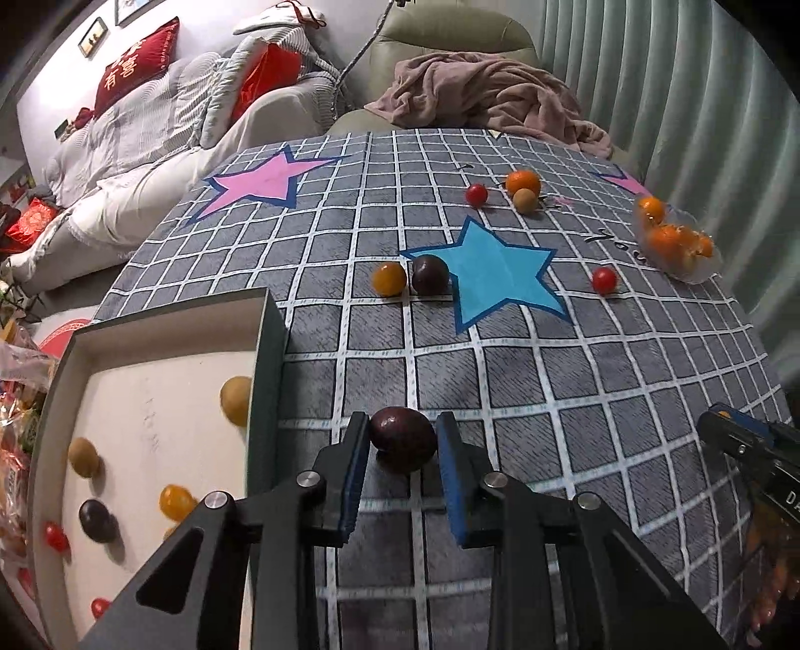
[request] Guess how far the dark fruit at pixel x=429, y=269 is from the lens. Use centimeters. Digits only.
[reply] 19.5
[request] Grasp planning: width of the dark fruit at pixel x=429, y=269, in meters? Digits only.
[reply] 0.025
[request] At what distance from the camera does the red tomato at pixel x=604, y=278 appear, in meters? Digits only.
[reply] 0.202
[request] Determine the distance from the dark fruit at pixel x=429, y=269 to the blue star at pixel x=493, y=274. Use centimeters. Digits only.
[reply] 5.6
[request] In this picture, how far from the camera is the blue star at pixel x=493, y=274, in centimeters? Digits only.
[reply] 22.0
